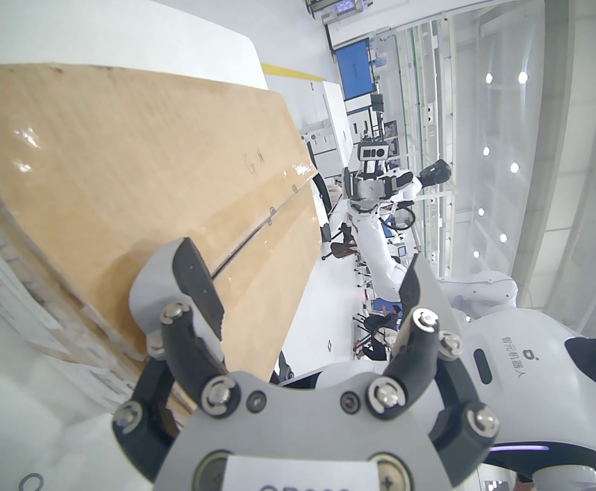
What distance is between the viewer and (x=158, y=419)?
0.066m

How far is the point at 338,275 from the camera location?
3.696 m

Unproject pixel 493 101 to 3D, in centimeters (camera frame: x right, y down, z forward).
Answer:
(427.4, -326.6, 463.2)

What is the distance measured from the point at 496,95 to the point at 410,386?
700.3 centimetres

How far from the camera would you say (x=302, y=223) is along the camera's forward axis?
303 millimetres

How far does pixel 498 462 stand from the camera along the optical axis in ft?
1.111

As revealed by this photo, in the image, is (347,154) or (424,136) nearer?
(347,154)

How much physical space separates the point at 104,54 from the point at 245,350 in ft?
1.196

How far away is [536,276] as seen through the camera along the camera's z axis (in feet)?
14.902

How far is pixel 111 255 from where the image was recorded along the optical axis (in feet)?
0.293

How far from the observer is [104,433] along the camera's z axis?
23.0 cm

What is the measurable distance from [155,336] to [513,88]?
6.710 metres

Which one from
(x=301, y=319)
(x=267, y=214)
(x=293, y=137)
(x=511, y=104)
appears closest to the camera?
(x=267, y=214)

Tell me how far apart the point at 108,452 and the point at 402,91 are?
23.228ft

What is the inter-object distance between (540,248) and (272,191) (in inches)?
254.96

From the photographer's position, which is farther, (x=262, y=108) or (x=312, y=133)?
(x=312, y=133)

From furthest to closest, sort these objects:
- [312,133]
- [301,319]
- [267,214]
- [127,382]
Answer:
[301,319]
[312,133]
[267,214]
[127,382]

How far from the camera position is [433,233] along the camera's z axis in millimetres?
6010

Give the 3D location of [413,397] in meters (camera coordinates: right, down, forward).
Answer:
(0.031, 0.043, 0.060)

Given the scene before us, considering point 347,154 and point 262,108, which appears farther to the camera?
point 347,154

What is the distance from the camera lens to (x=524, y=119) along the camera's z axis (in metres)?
4.012

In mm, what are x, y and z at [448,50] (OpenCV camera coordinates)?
(3191, -4339, 4542)

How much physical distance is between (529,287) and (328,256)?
4.921m
